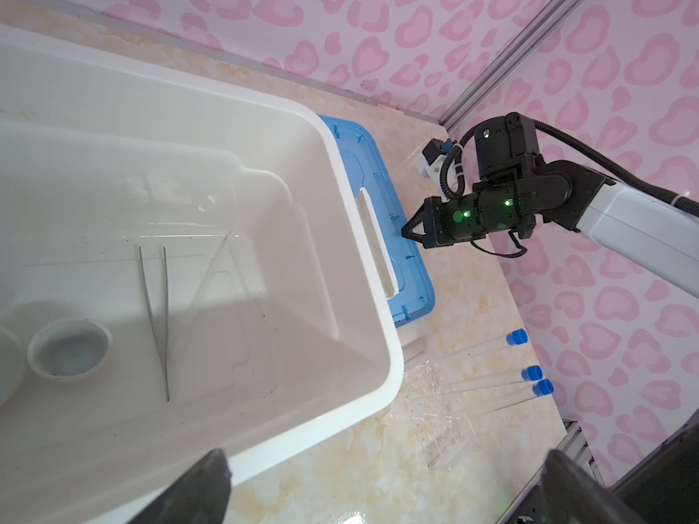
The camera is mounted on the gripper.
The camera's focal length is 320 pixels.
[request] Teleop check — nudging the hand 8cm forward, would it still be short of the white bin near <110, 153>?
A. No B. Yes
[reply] B
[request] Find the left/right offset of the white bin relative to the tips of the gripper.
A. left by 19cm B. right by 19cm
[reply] A
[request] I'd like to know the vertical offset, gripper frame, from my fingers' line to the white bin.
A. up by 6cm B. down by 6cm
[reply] A
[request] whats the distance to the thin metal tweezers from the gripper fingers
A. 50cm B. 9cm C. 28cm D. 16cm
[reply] C
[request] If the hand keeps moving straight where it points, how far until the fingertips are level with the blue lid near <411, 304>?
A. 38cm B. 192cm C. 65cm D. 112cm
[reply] A
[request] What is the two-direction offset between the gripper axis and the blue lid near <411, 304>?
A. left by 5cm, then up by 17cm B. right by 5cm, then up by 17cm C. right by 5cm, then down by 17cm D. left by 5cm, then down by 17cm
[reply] C
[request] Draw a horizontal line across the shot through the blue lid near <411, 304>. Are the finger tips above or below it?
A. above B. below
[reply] B
